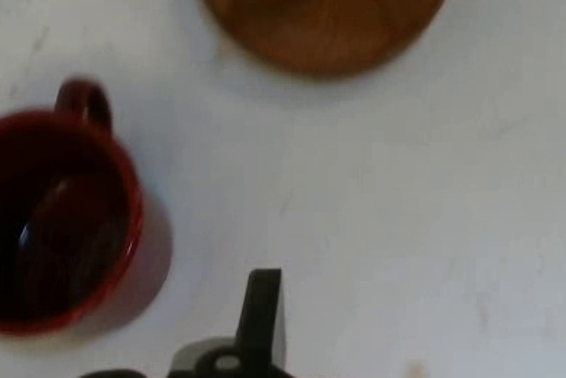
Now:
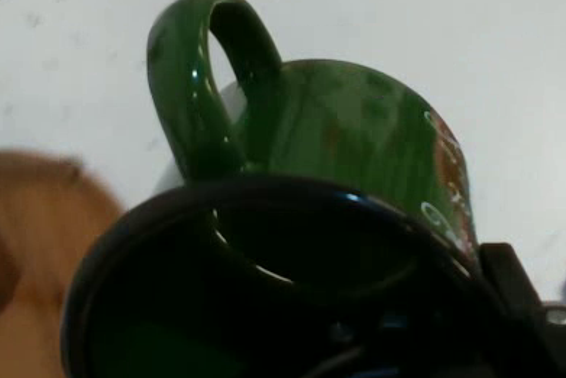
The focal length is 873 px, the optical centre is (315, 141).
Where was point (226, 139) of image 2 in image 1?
out of view
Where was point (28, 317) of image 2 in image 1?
out of view
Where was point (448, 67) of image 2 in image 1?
out of view
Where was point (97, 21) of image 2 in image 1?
out of view
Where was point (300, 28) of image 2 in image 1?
out of view
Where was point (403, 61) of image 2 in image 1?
out of view
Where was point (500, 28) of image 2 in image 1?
out of view
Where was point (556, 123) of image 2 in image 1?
out of view
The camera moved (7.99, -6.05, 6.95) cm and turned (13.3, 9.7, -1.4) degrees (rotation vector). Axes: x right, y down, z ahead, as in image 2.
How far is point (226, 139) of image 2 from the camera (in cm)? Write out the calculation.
Match in image 1: out of view, so can't triangulate
Depth ≈ 14.7 cm
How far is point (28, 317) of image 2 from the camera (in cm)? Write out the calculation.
Match in image 1: out of view, so can't triangulate
Depth ≈ 42.7 cm
